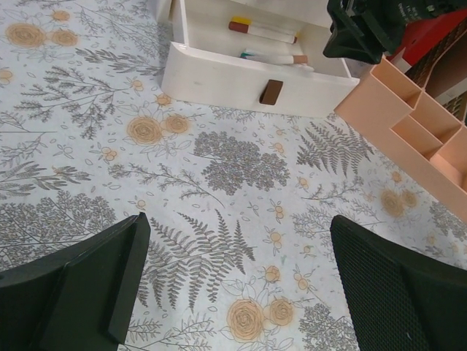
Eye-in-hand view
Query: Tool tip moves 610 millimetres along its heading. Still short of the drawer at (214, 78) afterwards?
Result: no
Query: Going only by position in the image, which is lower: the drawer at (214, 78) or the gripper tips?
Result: the gripper tips
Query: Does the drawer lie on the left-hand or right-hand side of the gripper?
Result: left
